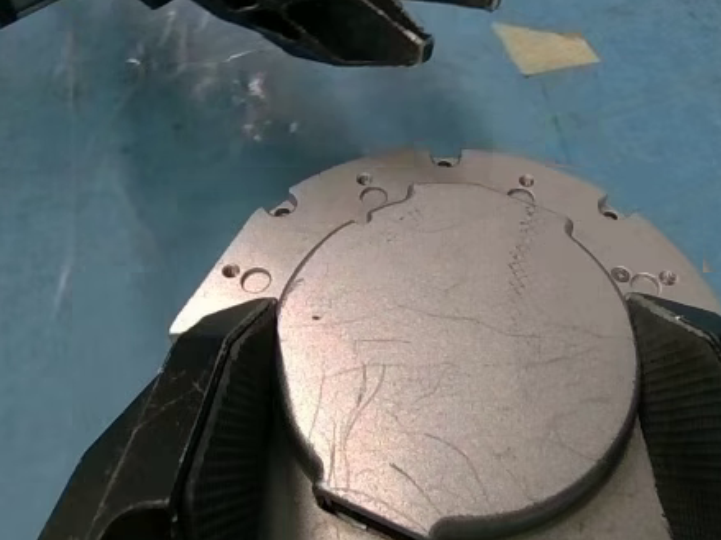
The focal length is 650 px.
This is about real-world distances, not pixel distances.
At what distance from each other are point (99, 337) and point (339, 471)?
103mm

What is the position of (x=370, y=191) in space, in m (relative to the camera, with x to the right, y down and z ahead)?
(0.002, -0.015, 0.120)

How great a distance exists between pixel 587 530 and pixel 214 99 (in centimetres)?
17.1

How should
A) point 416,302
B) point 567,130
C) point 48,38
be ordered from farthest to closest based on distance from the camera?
1. point 48,38
2. point 567,130
3. point 416,302

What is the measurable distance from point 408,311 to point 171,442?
4.1 centimetres

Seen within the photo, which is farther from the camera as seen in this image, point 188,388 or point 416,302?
point 416,302

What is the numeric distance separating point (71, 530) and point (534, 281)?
0.070m

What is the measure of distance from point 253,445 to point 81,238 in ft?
0.398

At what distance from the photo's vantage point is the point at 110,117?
8.24 inches

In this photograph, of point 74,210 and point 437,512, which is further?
point 74,210

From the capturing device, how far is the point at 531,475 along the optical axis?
0.267ft

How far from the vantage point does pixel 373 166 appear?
12.4 cm

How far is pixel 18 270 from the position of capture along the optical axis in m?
0.180

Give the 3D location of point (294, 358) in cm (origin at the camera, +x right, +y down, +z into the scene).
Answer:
(-0.9, 1.3, 9.3)

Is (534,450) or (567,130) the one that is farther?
(567,130)

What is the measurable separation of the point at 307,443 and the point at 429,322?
0.081 ft

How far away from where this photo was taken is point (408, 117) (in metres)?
0.192

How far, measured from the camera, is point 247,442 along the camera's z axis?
0.082 m

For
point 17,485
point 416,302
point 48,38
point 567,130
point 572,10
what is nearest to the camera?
point 416,302

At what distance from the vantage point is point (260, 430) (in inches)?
3.48

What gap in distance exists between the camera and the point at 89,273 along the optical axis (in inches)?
6.91

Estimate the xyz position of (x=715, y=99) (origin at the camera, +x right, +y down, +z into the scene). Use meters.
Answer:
(0.101, -0.049, 0.179)

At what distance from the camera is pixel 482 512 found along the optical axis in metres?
0.078
